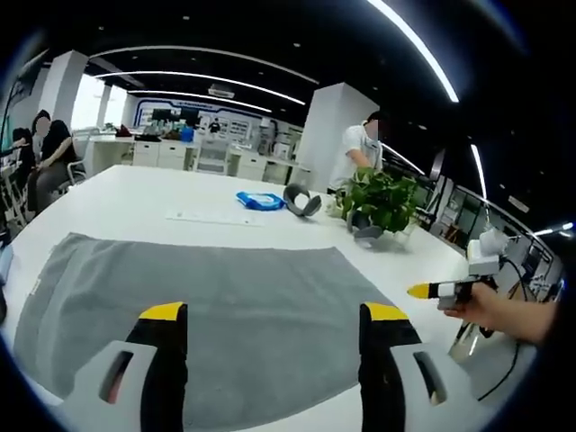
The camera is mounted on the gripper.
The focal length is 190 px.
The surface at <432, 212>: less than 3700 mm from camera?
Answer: yes
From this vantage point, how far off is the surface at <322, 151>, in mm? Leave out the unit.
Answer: 3249
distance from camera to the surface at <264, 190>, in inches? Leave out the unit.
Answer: 38.4
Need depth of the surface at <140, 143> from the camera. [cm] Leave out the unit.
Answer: 198.8
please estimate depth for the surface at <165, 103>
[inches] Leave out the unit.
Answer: 173.6
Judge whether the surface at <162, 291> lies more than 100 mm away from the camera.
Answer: yes
